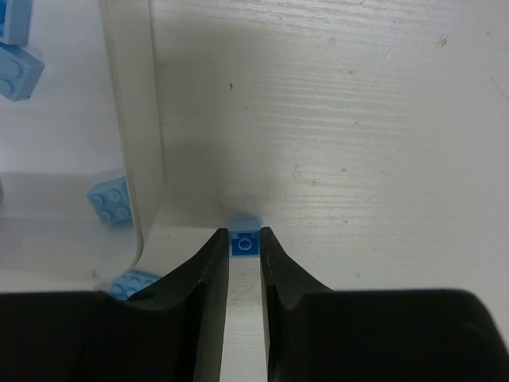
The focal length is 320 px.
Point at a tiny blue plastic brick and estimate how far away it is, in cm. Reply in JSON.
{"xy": [244, 231], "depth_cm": 15.1}
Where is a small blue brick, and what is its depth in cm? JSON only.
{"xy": [17, 16], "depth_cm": 10.5}
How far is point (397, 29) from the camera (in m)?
0.123
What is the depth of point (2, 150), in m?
0.132
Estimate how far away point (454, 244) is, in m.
0.173
